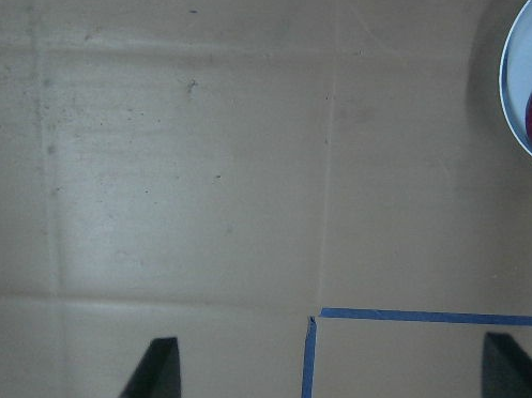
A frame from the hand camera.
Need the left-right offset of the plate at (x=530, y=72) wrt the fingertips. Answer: 0.184 m to the right
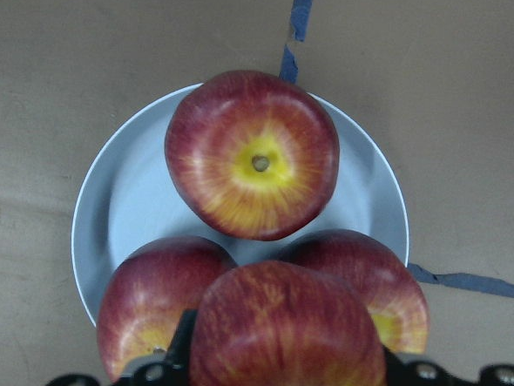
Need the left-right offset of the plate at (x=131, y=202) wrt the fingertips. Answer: 0.072 m to the left
